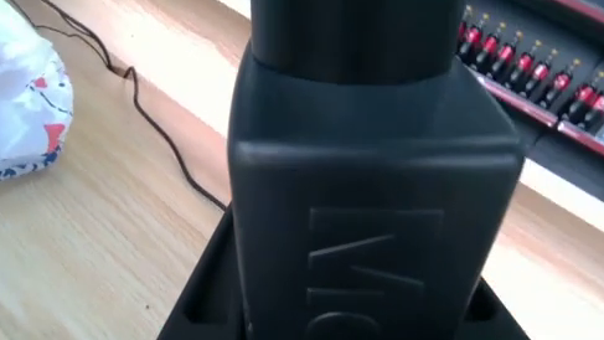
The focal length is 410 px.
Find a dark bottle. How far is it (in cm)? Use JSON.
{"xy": [360, 153], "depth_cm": 5.0}
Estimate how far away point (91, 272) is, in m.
0.245
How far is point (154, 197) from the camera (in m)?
0.353
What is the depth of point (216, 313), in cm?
8.1
